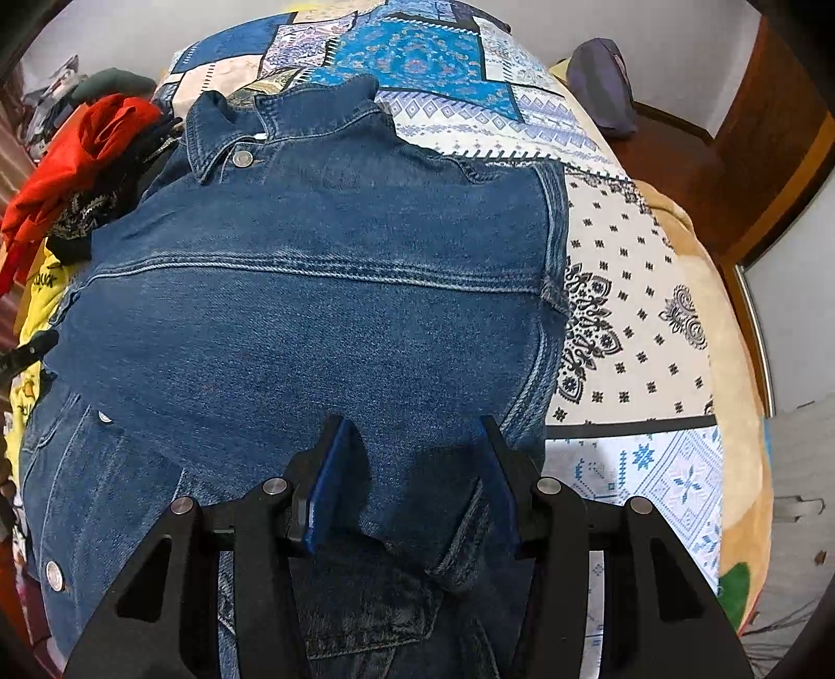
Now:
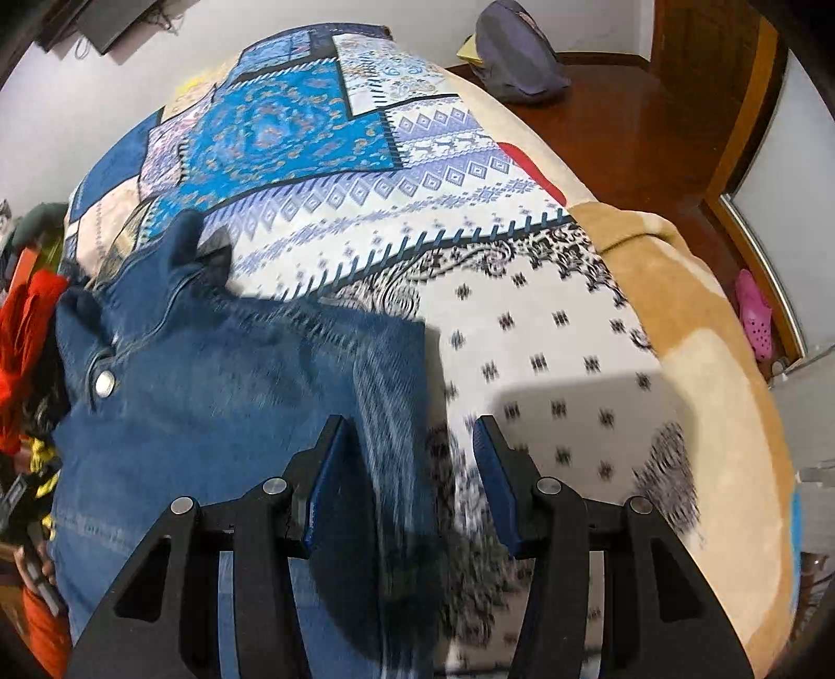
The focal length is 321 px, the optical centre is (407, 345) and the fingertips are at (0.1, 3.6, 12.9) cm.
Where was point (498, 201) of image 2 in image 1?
[589, 161]
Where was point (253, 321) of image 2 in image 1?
[423, 155]
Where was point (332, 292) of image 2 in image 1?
[482, 162]
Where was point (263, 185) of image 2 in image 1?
[424, 90]
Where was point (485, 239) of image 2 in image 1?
[582, 172]
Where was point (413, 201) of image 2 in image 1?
[535, 141]
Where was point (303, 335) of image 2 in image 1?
[464, 173]
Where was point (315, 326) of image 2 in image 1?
[473, 172]
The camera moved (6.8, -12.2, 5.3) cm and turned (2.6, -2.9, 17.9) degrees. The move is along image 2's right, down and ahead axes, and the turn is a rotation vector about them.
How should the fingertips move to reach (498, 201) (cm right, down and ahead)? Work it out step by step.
In image 1: (589, 161)
Lens distortion: too large to triangulate
Depth ≈ 17.9 cm
Right of the camera ≈ 5.6 cm
Down from the camera ≈ -8.9 cm
Offset = (right, down, depth) − fingertips = (5.6, -8.9, 17.9) − (0.1, 3.6, 12.9) = (5.5, -12.5, 5.0) cm
Is that point where the fingertips would close? no
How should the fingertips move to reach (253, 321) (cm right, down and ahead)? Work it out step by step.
In image 1: (423, 155)
Lens distortion: too large to triangulate
Depth ≈ 16.7 cm
Right of the camera ≈ -8.7 cm
Down from the camera ≈ -1.4 cm
Offset = (right, down, depth) − fingertips = (-8.7, -1.4, 16.7) − (0.1, 3.6, 12.9) = (-8.8, -5.0, 3.8) cm
Is that point where the fingertips would close? no
